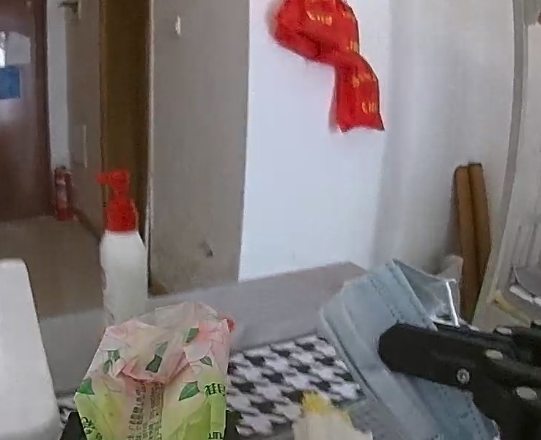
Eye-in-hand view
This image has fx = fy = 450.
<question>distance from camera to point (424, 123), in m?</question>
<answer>I'd say 2.039 metres.</answer>
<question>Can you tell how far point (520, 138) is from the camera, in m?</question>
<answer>1.330 metres.</answer>
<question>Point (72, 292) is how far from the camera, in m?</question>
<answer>Close to 2.186 metres.</answer>
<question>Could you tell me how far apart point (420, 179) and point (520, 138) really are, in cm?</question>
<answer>Looks like 79.4 centimetres.</answer>
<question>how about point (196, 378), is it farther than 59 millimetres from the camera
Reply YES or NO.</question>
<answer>YES.</answer>
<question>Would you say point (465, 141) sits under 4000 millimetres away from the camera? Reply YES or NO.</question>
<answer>YES.</answer>
